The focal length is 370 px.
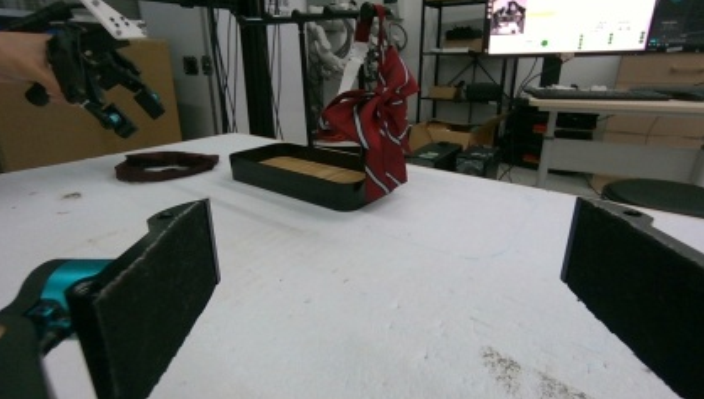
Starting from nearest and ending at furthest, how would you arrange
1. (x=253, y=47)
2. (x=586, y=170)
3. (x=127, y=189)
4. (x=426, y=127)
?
(x=127, y=189) → (x=253, y=47) → (x=586, y=170) → (x=426, y=127)

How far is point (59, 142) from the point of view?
161.3cm

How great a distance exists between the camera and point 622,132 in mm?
2093

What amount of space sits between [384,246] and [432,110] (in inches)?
128.73

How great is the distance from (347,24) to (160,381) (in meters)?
3.065

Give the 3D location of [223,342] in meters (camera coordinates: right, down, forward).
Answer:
(-0.069, 0.077, 0.196)

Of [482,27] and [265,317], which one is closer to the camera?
[265,317]

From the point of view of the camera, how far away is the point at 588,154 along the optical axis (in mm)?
1639

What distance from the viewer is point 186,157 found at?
506mm

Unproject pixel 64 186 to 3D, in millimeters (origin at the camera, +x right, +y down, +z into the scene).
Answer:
(-351, -17, 442)

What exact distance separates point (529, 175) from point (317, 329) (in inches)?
107.22

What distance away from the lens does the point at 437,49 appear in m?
2.992

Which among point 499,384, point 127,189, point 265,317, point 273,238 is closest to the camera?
point 499,384

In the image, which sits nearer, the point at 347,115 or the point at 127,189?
the point at 347,115

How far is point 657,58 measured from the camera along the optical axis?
1902 mm

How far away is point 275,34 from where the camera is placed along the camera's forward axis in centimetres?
153.2

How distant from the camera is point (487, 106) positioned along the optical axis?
307.6cm

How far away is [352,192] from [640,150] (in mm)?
1748

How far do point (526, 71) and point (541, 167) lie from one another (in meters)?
1.477

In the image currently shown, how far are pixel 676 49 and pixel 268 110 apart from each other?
1.594 metres

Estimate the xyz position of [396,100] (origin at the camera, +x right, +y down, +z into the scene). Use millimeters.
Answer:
(43, -97, 358)

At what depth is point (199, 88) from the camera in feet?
6.996

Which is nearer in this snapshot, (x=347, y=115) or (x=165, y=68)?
(x=347, y=115)
